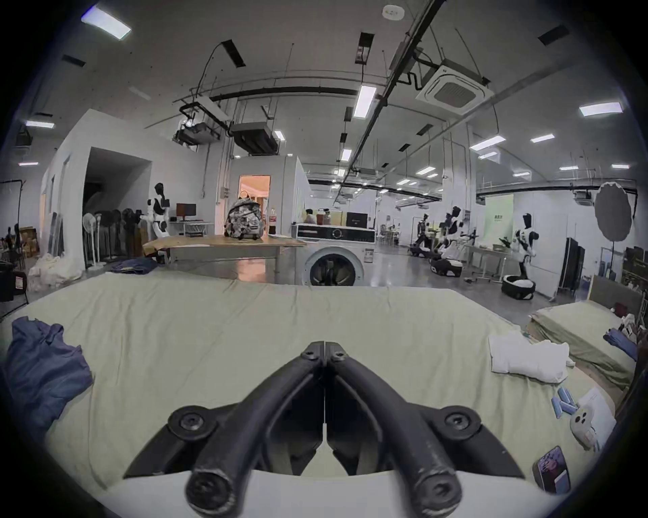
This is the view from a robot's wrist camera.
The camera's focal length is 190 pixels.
From this vantage point, how far off is pixel column 298, row 160, in centimetres? Round it.
Answer: Looks like 618 cm.
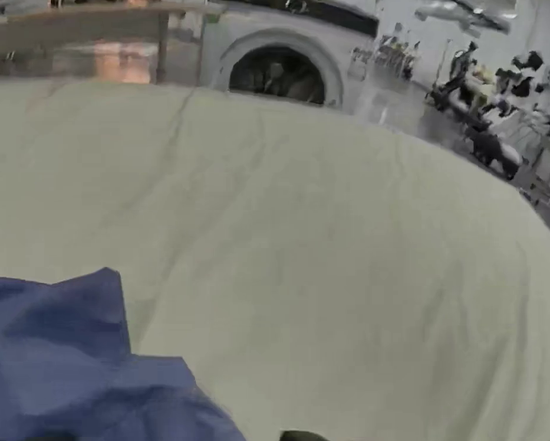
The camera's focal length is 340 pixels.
From this vantage point, how far off is pixel column 153, row 258, in centimetres? Round it.
Answer: Looks like 24 cm.
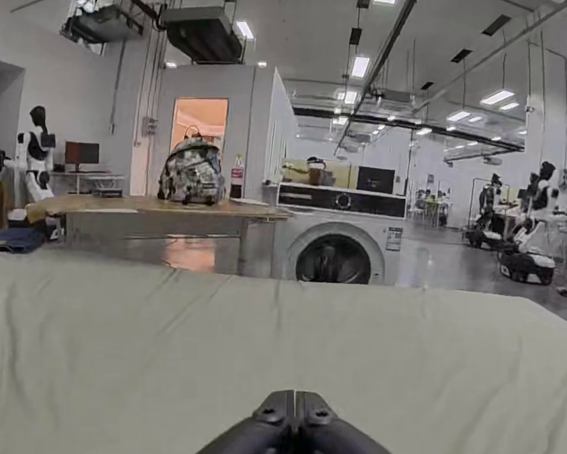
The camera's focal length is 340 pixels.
From this vantage point, how far off is pixel column 218, row 90, in centimetres? Round it.
Answer: Looks like 635 cm.
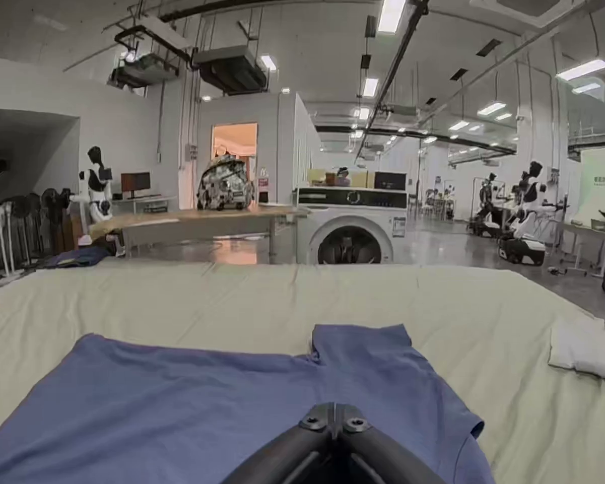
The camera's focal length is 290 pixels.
From this vantage point, how far off is pixel column 202, row 45, in centimetres? Round it.
Answer: Looks like 534 cm.
